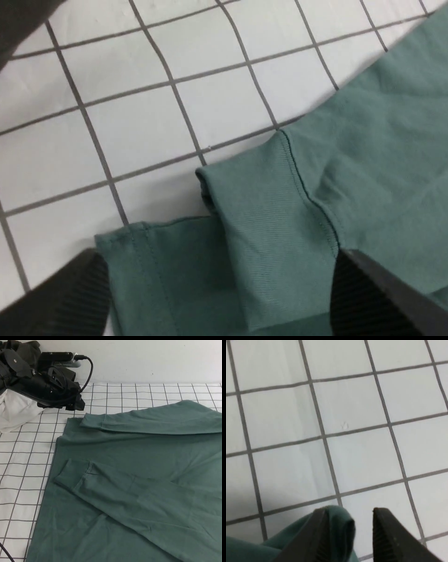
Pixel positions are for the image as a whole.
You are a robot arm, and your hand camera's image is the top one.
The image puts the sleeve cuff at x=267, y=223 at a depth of 19.5 centimeters.
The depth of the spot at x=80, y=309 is 9.4 centimeters.
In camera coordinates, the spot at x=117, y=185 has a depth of 20.1 centimeters.
